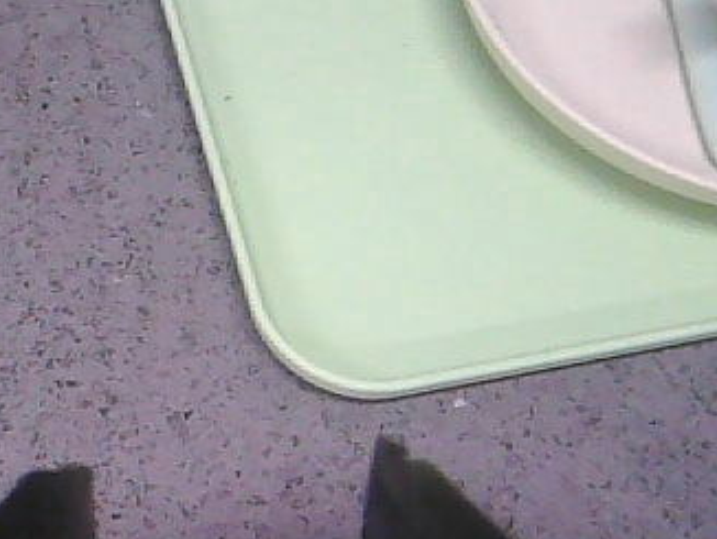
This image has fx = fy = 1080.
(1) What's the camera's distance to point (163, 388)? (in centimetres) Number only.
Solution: 29.4
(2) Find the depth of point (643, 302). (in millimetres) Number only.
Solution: 339
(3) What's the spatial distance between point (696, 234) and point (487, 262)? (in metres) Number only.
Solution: 0.070
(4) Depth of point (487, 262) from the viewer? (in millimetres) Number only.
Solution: 336
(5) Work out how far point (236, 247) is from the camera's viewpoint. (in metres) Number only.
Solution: 0.306
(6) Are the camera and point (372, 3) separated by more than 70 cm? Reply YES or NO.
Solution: NO.
